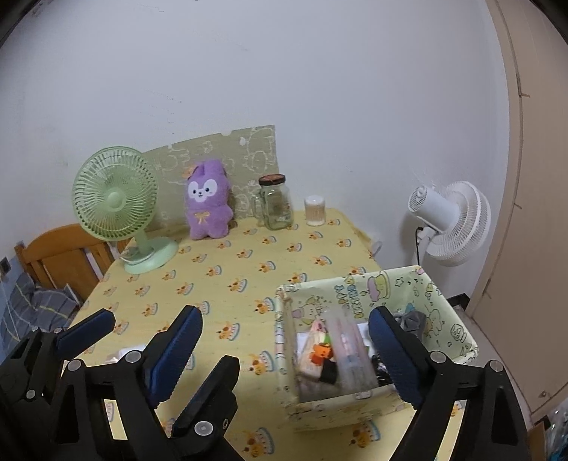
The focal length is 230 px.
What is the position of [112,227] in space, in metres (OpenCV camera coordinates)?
(-0.379, -0.014, 0.410)

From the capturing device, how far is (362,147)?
66.8 cm

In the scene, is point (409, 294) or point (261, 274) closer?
point (409, 294)

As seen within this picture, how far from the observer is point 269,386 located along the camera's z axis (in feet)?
0.798

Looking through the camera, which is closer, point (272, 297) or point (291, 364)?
point (291, 364)

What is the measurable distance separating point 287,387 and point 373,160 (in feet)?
2.297

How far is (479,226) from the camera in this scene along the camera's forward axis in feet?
1.571

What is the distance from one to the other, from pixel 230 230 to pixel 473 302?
1363 mm

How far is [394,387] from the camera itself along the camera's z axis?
0.137 meters

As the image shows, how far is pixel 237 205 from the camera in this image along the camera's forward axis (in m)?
0.722

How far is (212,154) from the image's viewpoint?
0.643 metres

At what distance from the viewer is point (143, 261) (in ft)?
1.715

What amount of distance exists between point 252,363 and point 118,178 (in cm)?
44.1

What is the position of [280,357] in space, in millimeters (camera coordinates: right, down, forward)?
(-3, 112, 183)

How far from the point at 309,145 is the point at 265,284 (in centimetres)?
43.8

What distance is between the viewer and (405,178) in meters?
0.719

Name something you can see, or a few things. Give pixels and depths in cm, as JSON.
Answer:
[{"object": "fabric storage box", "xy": [366, 406], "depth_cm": 14.1}]

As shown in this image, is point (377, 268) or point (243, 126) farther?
point (243, 126)
